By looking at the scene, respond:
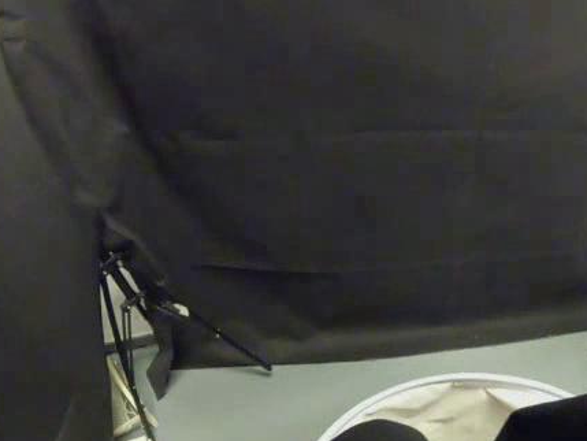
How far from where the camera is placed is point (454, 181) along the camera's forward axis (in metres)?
0.778

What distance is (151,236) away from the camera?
0.857 m

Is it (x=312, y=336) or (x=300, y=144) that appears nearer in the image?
(x=300, y=144)

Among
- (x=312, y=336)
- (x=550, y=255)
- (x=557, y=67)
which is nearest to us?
(x=557, y=67)

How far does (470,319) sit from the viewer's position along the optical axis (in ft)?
3.253

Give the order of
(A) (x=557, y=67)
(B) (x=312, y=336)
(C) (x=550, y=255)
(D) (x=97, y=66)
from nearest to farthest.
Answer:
(A) (x=557, y=67)
(D) (x=97, y=66)
(C) (x=550, y=255)
(B) (x=312, y=336)

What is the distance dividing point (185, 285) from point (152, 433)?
0.413 m

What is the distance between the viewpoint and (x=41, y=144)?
0.686m

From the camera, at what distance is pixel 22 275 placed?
2.066ft

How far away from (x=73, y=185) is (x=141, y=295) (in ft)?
0.999

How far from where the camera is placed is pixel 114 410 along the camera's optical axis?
2.691ft

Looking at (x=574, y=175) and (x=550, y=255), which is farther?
(x=550, y=255)

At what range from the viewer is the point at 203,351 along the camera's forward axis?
3.436 ft

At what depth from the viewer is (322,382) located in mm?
991

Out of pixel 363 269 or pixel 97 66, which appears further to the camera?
pixel 363 269

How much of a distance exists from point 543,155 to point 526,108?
11.1 cm

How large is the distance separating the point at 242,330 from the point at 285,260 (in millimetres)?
240

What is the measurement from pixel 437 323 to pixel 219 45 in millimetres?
854

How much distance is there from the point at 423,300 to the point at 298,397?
398 millimetres

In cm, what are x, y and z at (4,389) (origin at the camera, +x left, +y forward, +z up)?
(47.8, 53.9, -26.3)

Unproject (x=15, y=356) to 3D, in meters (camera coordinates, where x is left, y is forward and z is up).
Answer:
(0.469, 0.583, -0.216)

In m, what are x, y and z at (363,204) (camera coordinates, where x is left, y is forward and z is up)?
(-0.131, 0.829, 0.036)

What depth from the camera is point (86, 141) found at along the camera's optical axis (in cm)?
75.3
